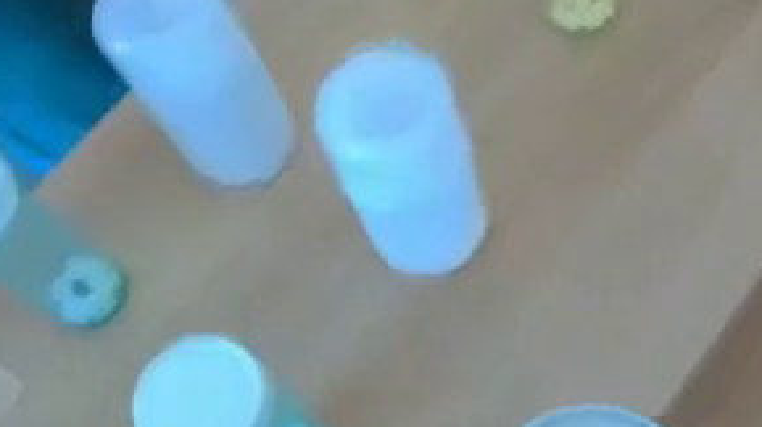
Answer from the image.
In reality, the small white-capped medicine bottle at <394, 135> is 3 cm wide.
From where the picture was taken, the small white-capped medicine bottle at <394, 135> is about 19 cm away.
